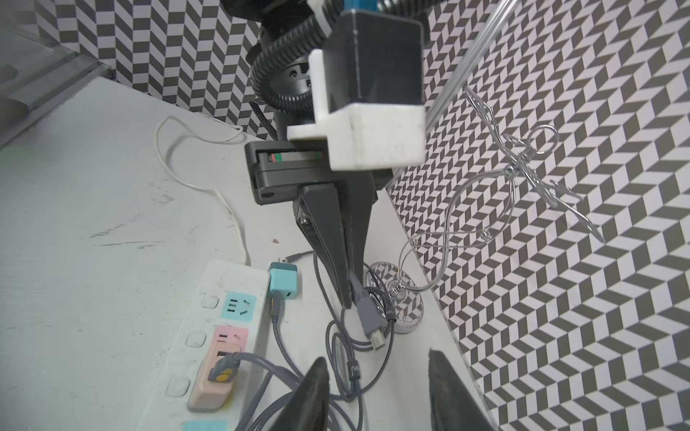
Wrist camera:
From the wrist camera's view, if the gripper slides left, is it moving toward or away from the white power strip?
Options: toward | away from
toward
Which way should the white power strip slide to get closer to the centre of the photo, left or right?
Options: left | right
right
